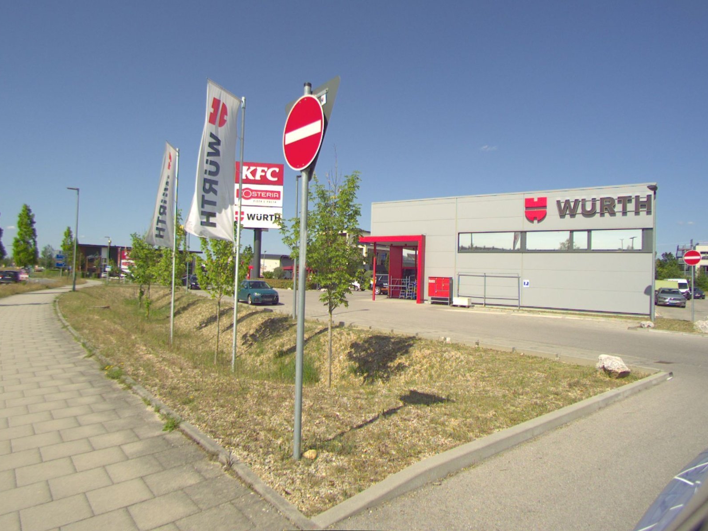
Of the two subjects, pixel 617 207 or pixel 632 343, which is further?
pixel 617 207

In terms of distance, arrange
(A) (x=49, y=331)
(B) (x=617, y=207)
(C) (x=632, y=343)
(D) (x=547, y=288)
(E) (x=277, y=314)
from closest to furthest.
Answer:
(A) (x=49, y=331) → (C) (x=632, y=343) → (E) (x=277, y=314) → (B) (x=617, y=207) → (D) (x=547, y=288)

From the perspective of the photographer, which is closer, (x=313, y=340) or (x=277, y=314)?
(x=313, y=340)

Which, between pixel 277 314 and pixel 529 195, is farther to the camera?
pixel 529 195

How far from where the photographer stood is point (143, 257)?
27.6 metres

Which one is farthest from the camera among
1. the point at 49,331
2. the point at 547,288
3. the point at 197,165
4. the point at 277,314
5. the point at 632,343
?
the point at 547,288

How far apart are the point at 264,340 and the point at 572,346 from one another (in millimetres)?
10424

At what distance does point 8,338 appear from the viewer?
344 inches

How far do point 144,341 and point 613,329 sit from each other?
15937mm

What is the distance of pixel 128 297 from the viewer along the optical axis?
137ft

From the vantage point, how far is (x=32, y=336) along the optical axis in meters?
8.96

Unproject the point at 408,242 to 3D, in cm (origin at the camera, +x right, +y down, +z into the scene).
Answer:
(388, -161, 3152)

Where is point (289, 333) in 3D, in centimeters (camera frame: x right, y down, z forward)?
(-248, 248, 1669)

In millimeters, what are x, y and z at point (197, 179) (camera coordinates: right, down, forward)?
(-4174, -2189, 11478)

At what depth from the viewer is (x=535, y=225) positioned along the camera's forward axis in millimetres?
25671

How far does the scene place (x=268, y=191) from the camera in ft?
235

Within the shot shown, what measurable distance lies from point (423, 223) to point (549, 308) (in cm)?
904

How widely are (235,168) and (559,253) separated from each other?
187 feet

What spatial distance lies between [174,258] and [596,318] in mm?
19762

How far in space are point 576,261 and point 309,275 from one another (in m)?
20.1

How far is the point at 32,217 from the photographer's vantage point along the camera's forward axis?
3538cm

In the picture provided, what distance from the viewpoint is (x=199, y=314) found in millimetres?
25472

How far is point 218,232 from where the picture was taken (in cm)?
1202
